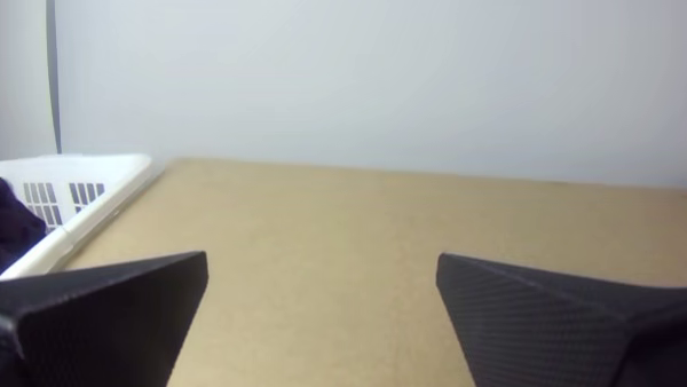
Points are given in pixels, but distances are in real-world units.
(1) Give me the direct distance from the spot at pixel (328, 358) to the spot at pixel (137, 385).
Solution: 7.4 inches
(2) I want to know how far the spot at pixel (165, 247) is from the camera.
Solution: 13.2 inches
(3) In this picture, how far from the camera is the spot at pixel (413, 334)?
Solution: 10.4 inches
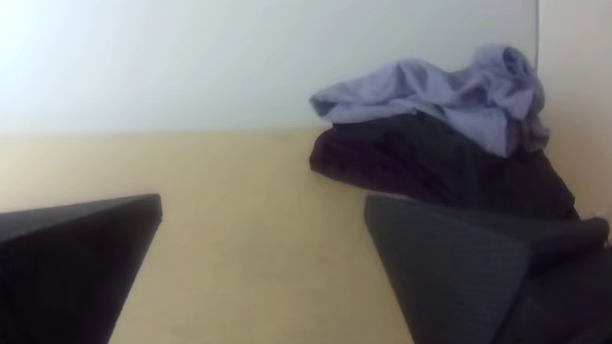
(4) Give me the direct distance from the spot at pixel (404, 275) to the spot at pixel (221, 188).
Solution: 13.4 inches
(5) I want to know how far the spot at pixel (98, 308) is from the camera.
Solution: 2.5 inches
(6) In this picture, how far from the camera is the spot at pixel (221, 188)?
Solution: 15.9 inches
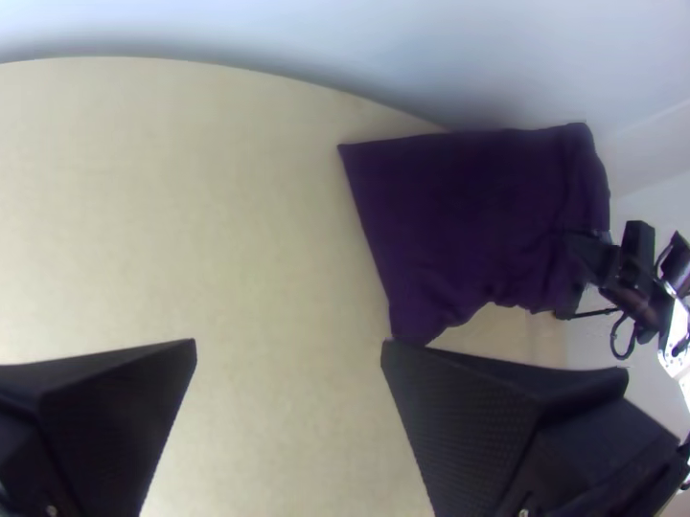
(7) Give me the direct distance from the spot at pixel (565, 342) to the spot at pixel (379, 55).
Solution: 29.4 inches
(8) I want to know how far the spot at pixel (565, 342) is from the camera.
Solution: 26.4 inches
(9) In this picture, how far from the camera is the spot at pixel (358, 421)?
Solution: 12.0 inches
